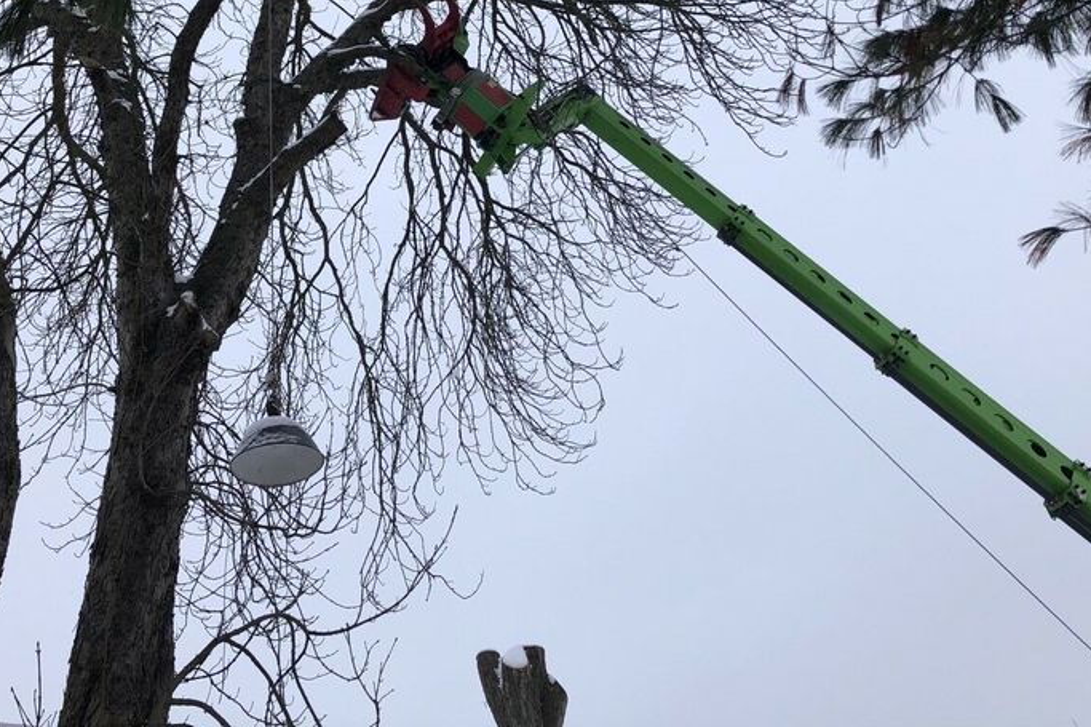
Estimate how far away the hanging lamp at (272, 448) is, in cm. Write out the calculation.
Edge pixels: (230, 462), (325, 462)
Actual size ~ 35.3 cm
Size in pixels = 325 - 230 = 95 px
Focal length ~ 1540 px
Distance from the camera = focal length * actual size / size in pixels = 1540 * 35.3 / 95 = 572.2 cm
